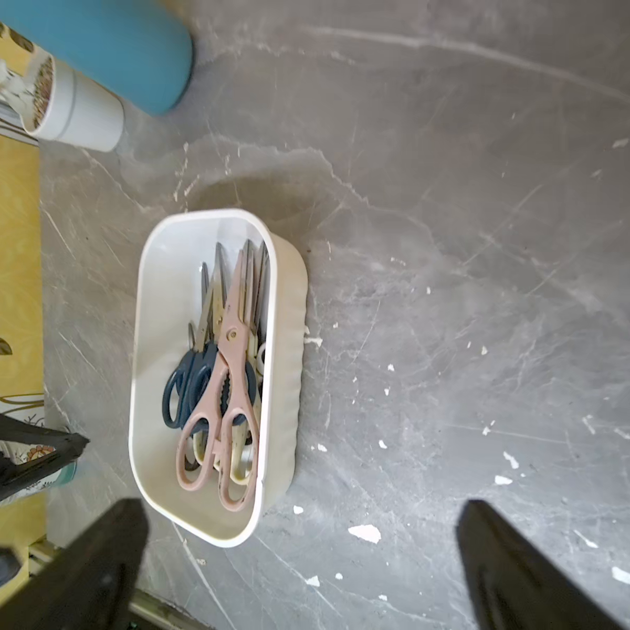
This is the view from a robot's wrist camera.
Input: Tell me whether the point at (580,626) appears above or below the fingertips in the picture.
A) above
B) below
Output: B)
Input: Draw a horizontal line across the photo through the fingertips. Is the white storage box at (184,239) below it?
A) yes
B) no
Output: B)
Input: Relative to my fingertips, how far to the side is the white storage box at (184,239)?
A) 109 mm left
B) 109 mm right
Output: A)
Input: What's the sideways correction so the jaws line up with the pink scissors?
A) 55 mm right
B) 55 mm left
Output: B)
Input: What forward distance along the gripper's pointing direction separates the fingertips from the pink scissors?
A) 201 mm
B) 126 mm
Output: A)
